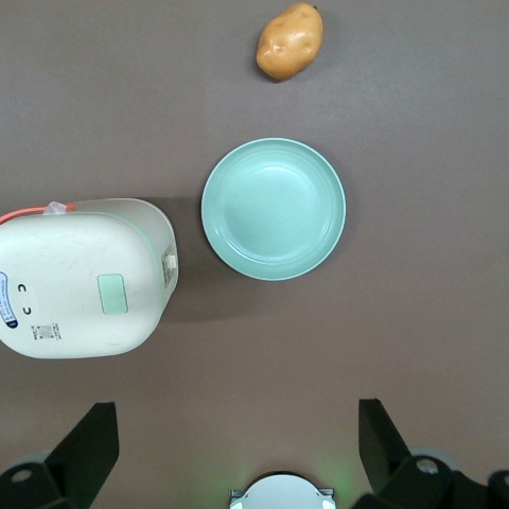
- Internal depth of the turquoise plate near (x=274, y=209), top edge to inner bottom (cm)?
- about 1.6cm
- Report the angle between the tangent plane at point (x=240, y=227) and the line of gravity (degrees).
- about 89°
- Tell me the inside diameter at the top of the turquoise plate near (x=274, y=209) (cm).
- about 18.6cm
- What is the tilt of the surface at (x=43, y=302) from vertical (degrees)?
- about 89°
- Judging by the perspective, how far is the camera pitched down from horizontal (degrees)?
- about 74°
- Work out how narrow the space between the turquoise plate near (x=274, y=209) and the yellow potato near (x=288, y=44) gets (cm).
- about 7.3cm
